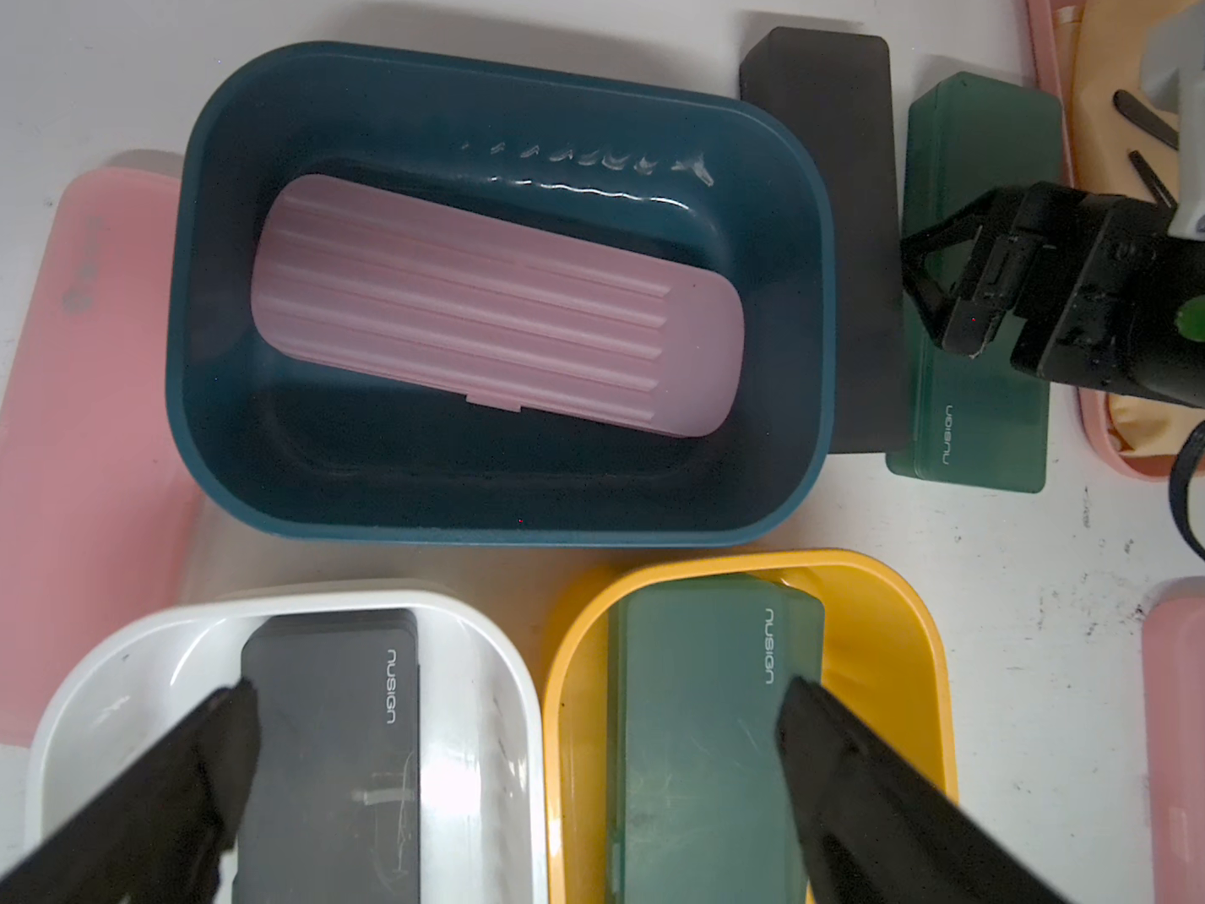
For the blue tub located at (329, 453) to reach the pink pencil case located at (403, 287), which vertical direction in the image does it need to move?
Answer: up
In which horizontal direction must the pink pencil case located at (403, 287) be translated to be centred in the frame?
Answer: right
